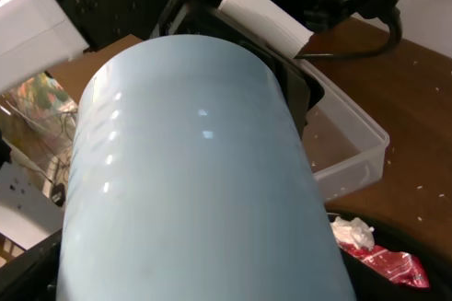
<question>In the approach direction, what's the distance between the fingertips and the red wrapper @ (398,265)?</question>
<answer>About 8.6 inches.</answer>
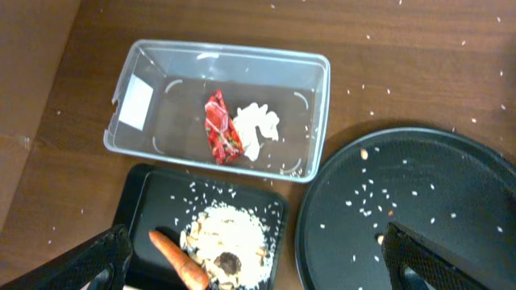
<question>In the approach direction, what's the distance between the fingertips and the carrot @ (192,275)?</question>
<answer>About 7.7 inches.</answer>
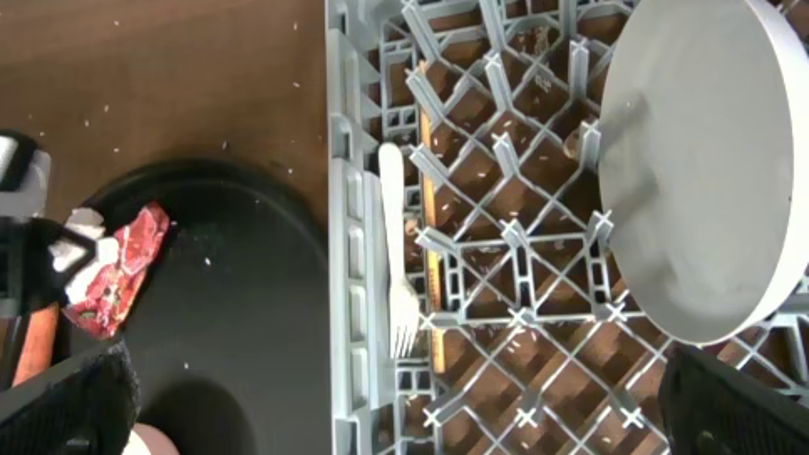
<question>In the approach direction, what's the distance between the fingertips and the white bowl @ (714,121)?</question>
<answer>About 6.9 inches.</answer>
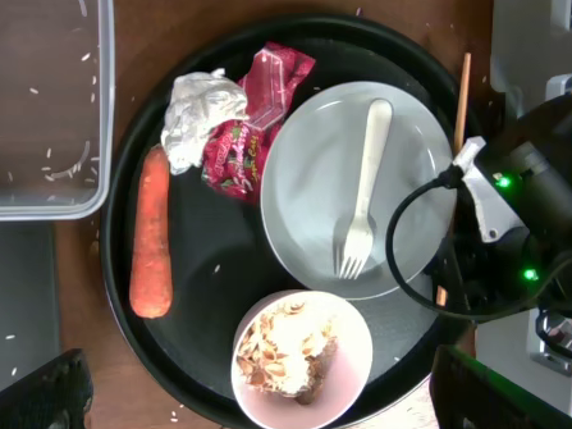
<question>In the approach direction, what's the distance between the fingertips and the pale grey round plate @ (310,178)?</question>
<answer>About 10.7 inches.</answer>
